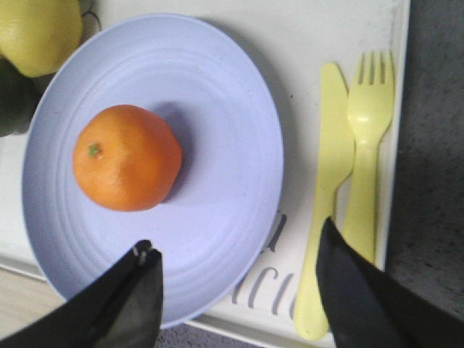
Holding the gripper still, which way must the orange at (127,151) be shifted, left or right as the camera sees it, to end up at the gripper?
right
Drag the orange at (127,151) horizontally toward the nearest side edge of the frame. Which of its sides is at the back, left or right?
right
